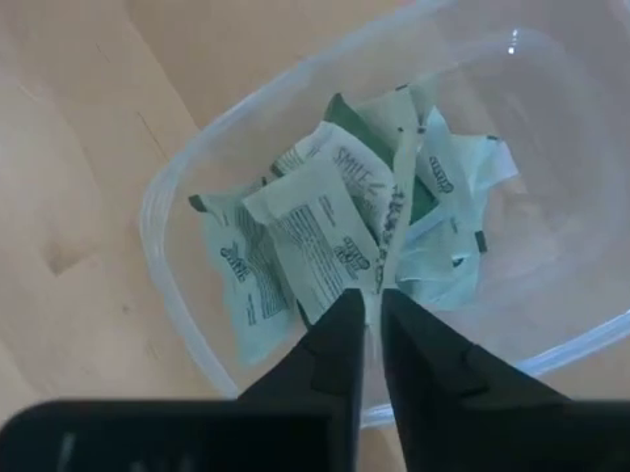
what is distance of pixel (524,286) to the camera
Roughly is fine. -> 152 millimetres
Assess if pixel (196,247) is at a larger distance from the camera than pixel (475,83). -> yes
Which is further off, pixel (219,241) or pixel (257,150)? -> pixel (257,150)
Camera-to-pixel (336,281) range? Roughly is fine. -> 143 millimetres
Along the viewing direction, how far away is pixel (97,358)? Roughly is fine. -> 200 millimetres
